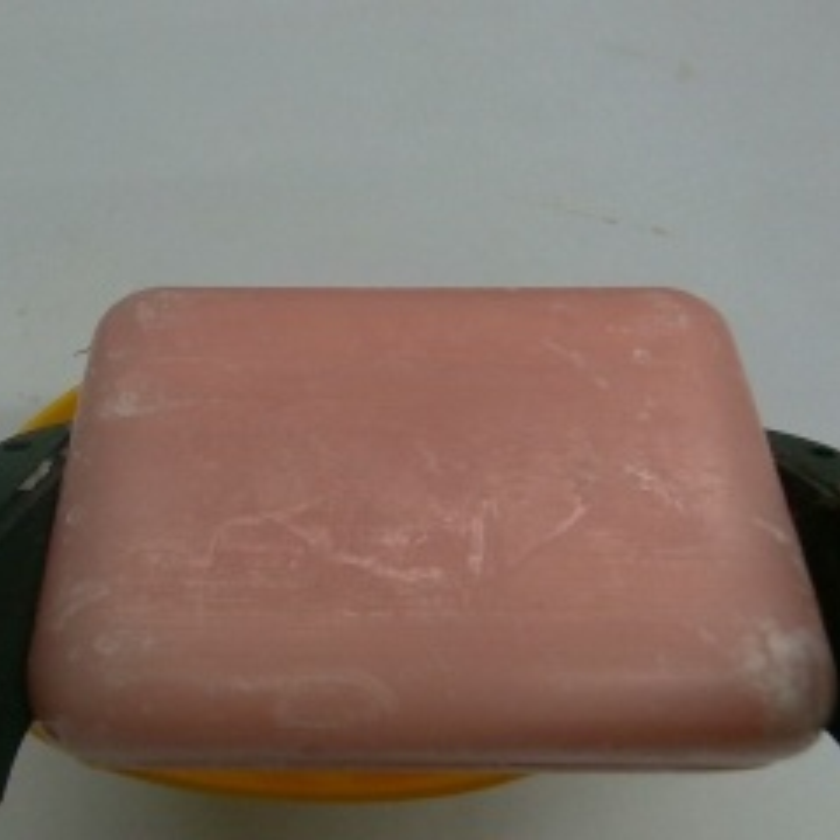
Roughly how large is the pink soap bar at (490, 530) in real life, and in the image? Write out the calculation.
Real size ≈ 7.0 cm
Opposite edges: (57, 530), (792, 530)
Size in pixels = 792 - 57 = 735 px
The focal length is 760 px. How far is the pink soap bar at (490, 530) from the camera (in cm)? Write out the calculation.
Distance = focal length * real size / size in pixels = 760 * 7.0 / 735 = 7.2 cm
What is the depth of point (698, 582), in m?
0.07
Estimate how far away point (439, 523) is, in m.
0.07
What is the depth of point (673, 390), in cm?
7.7
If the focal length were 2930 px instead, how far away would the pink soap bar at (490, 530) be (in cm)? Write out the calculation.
Distance = focal length * real size / size in pixels = 2930 * 7.0 / 735 = 27.9 cm
